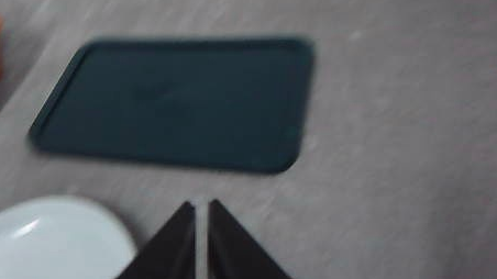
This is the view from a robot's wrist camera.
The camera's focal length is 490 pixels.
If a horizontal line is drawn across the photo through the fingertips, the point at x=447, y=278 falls below it.
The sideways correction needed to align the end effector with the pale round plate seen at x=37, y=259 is 13 cm to the left.
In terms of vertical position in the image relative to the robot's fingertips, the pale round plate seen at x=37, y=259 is further down.
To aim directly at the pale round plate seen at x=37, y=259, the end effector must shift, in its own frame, down.
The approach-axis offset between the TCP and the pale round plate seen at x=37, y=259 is 22 cm.
